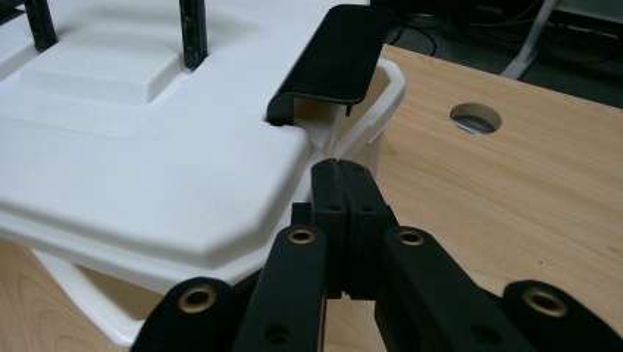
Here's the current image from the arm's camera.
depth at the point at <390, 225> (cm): 7.7
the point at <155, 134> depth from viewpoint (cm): 13.2
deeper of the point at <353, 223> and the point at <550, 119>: point at <550, 119>
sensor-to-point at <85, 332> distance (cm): 22.6
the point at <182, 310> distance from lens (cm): 5.4
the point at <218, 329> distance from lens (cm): 5.0
